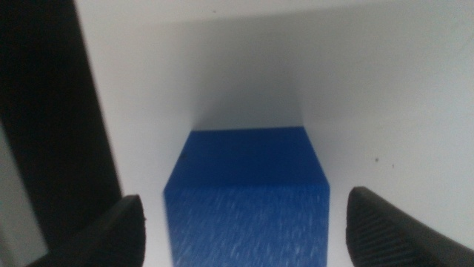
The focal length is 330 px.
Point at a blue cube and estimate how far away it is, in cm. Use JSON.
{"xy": [247, 188], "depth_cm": 9.3}
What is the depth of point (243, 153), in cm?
11.5
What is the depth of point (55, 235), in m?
0.15
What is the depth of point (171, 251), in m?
0.10
